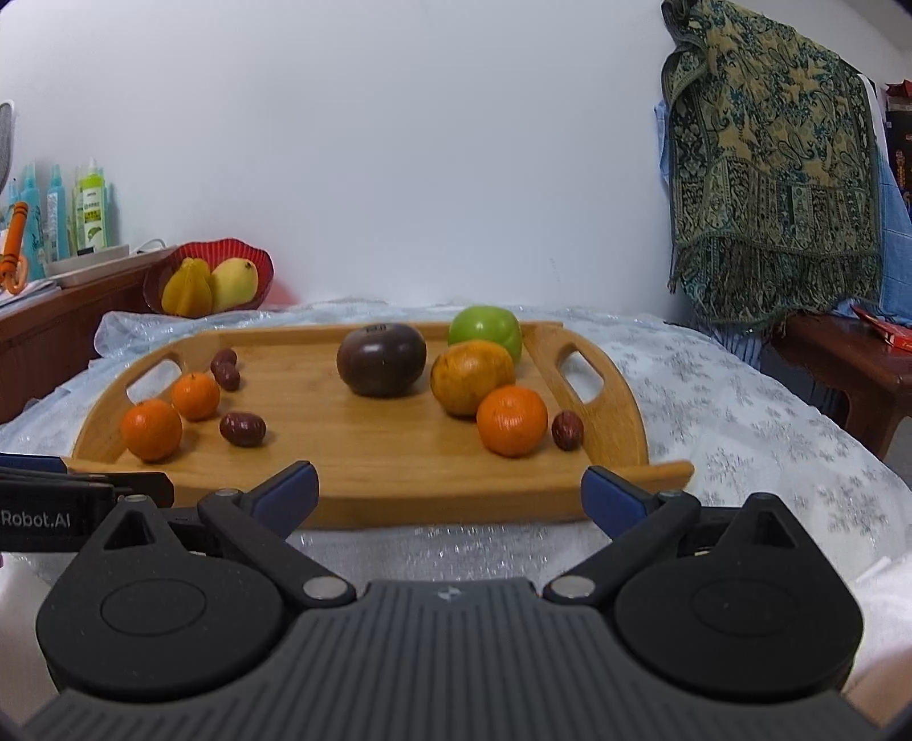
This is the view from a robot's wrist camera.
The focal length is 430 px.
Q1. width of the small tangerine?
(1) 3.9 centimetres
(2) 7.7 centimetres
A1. 1

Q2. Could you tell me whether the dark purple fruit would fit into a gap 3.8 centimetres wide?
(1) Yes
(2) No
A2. 2

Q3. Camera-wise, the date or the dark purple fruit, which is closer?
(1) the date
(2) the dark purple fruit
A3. 1

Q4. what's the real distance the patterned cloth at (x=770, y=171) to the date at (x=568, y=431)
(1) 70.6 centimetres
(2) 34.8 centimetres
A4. 1

